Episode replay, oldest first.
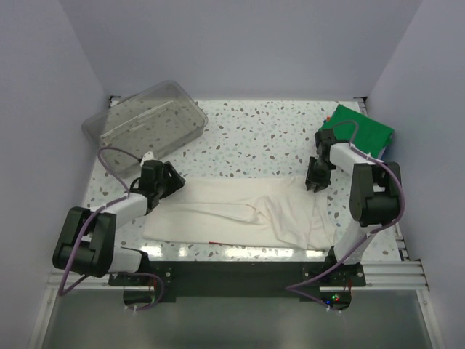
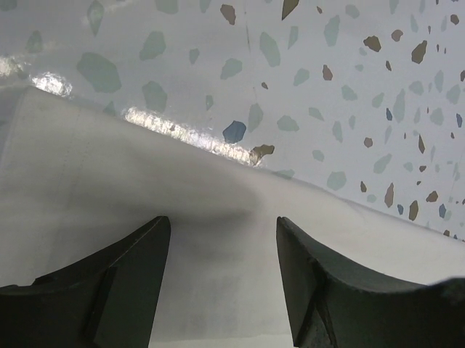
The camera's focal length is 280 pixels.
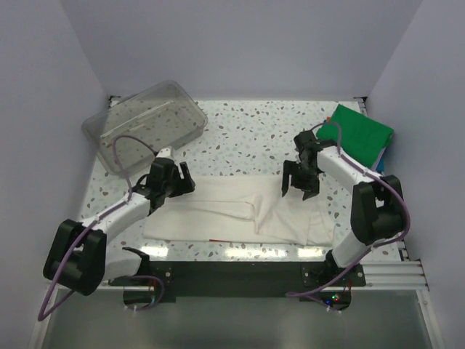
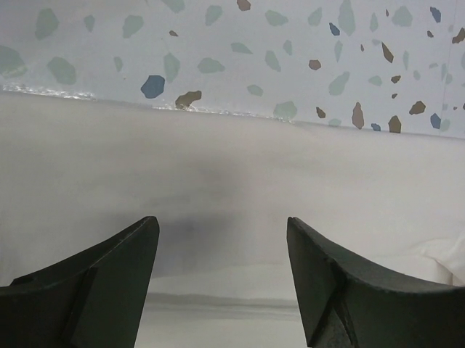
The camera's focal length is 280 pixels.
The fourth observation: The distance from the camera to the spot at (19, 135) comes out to 15.0 centimeters.
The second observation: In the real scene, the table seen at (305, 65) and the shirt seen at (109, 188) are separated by 14.0 centimeters, point to point.
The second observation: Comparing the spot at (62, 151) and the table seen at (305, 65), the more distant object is the table seen at (305, 65).
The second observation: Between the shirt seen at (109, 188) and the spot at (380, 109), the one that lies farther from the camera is the spot at (380, 109).
